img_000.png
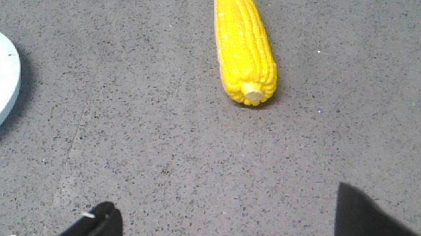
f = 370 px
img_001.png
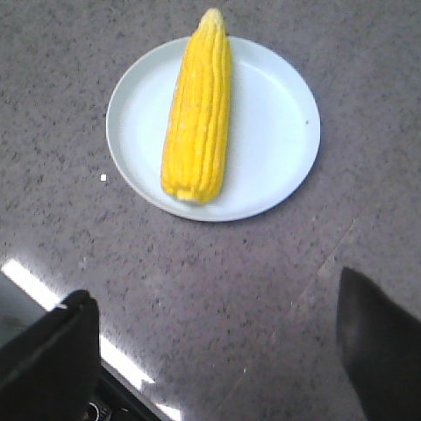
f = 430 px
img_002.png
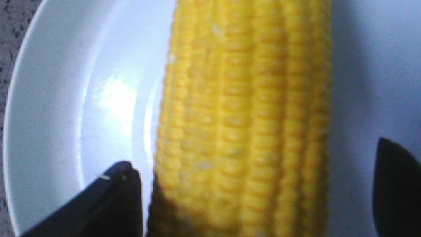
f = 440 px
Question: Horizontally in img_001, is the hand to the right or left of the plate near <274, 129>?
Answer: left

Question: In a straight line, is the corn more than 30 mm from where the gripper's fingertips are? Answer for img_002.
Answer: No

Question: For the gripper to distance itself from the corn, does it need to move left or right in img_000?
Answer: left

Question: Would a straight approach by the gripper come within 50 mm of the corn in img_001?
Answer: Yes

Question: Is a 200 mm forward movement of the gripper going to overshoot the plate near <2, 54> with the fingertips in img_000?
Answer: No

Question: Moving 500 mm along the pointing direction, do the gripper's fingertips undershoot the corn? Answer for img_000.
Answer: No

